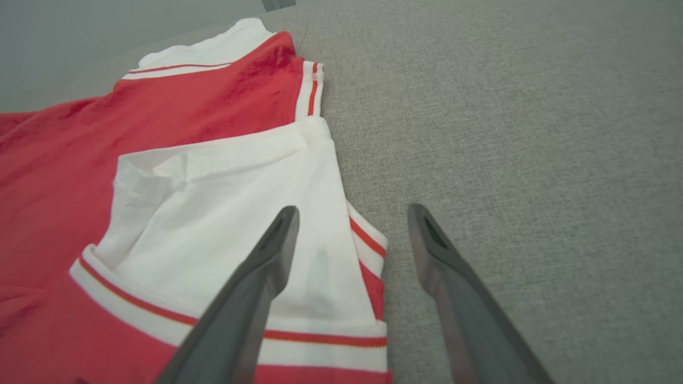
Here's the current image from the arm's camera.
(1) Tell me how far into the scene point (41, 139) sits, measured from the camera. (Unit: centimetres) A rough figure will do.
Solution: 22 cm
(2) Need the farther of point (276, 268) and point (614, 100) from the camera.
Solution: point (614, 100)
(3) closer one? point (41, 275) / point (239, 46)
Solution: point (41, 275)
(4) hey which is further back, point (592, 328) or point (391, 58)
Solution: point (391, 58)
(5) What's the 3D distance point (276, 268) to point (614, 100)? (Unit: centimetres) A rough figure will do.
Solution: 21 cm
